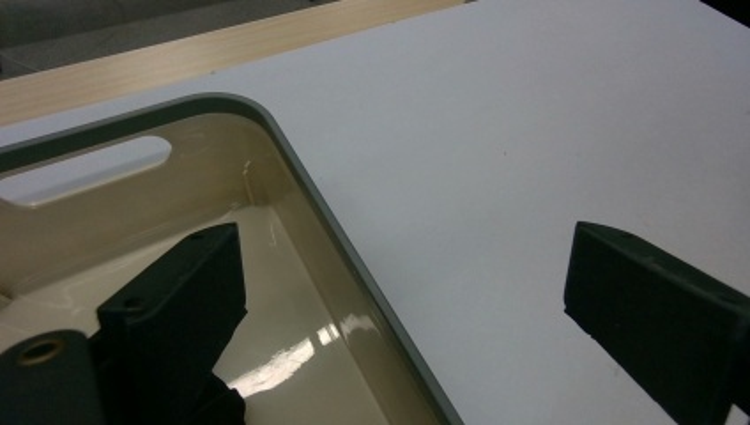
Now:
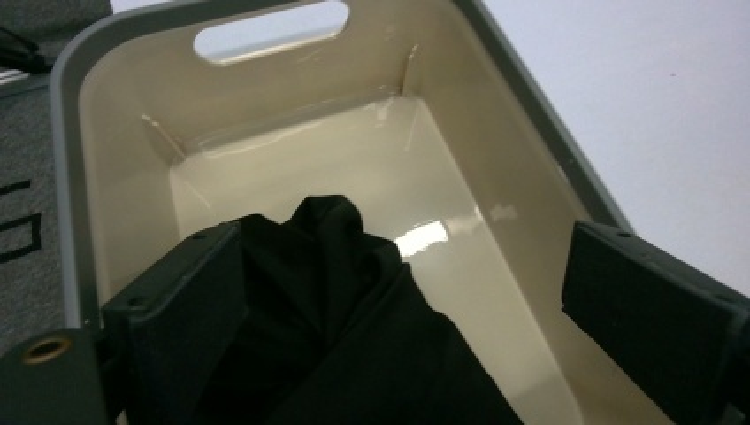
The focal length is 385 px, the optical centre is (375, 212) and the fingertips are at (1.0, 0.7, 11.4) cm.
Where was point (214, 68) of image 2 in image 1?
[24, 211]
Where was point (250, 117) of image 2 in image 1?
[90, 248]
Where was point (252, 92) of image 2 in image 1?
[82, 226]
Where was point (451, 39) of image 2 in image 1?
[268, 157]
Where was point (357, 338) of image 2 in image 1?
out of view
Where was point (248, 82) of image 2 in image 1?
[74, 217]
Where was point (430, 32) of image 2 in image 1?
[254, 151]
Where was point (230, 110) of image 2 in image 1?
[62, 245]
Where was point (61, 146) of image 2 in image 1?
out of view
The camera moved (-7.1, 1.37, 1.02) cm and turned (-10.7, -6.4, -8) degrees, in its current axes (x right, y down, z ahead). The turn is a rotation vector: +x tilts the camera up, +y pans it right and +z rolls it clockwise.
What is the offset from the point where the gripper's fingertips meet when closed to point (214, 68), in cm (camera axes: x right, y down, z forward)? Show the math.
Same point in image 1: (24, 211)
Lens distortion: small
Without the rotation = (24, 211) rotated by (10.7, 6.4, 8) degrees = (95, 98)
Parallax in x = 95 - 214 = -119 px
Pixels from centre = 95 - 375 = -280 px
Depth = (focal length · move right - pixels from centre · move ahead) / parallax = (385 · (-7.1) - (-280) · 1.02) / (-119) = (-2733.5 - (-285.6)) / (-119) = -2447.9 / (-119) = 20.6 cm
Right of the camera = (x - centre x) · depth / focal length = (214 - 375) · 20.6 / 385 = -8.6 cm
Down from the camera = (y - centre y) · depth / focal length = (68 - 212) · 20.6 / 385 = -7.7 cm
Offset = (right, down, depth) - fingertips = (-8.6, -7.7, 20.6) - (1.0, 0.7, 11.4) = (-9.6, -8.4, 9.2) cm
Is that point where the fingertips would close? no
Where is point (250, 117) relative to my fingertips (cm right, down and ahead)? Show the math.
Same point in image 1: (90, 248)
Lens distortion: small
Without the rotation = (90, 248) rotated by (10.7, 6.4, 8) degrees = (152, 141)
Parallax in x = 152 - 250 = -98 px
Pixels from centre = 152 - 375 = -223 px
Depth = (focal length · move right - pixels from centre · move ahead) / parallax = (385 · (-7.1) - (-223) · 1.02) / (-98) = (-2733.5 - (-227.46)) / (-98) = -2506.04 / (-98) = 25.6 cm
Right of the camera = (x - centre x) · depth / focal length = (250 - 375) · 25.6 / 385 = -8.3 cm
Down from the camera = (y - centre y) · depth / focal length = (117 - 212) · 25.6 / 385 = -6.3 cm
Offset = (right, down, depth) - fingertips = (-8.3, -6.3, 25.6) - (1.0, 0.7, 11.4) = (-9.3, -7.0, 14.2) cm
Is that point where the fingertips would close? no
